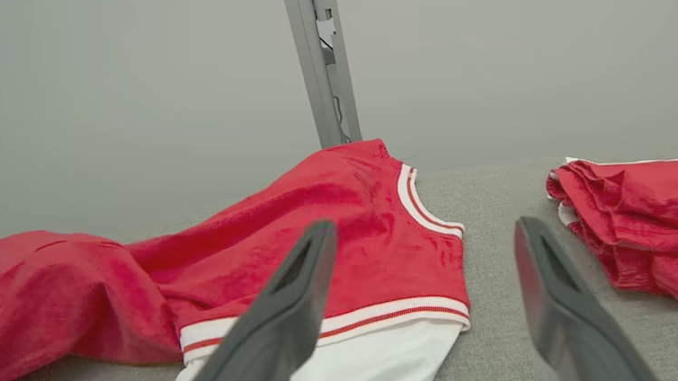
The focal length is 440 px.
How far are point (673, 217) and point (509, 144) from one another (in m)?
0.50

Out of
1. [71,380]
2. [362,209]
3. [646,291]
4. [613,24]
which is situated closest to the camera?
[646,291]

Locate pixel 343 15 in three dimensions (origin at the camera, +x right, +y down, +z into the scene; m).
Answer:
(0.006, -0.249, 0.630)

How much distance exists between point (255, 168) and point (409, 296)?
53.8cm

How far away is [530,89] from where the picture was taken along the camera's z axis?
645 millimetres

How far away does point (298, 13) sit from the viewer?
633 millimetres

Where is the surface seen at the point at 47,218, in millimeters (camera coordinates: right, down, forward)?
(-483, 45, 834)

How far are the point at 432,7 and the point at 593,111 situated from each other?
0.31m

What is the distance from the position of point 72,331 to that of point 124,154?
0.56m

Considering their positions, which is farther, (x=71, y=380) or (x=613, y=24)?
(x=613, y=24)

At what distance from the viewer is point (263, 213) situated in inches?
12.79

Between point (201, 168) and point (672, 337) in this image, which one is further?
point (201, 168)

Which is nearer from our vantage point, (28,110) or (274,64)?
(274,64)

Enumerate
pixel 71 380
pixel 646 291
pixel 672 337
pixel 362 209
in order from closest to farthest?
1. pixel 672 337
2. pixel 646 291
3. pixel 71 380
4. pixel 362 209

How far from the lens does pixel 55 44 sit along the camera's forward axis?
0.69 m

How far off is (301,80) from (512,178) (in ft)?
1.28

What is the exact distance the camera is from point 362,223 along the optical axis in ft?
1.05

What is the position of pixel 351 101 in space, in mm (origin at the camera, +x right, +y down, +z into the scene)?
(18, -136, 692)

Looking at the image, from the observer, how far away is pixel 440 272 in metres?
0.27

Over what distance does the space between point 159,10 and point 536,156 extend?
60.6 centimetres

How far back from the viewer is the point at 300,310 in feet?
0.28

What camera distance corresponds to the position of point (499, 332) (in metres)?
0.23

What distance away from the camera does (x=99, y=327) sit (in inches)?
10.10
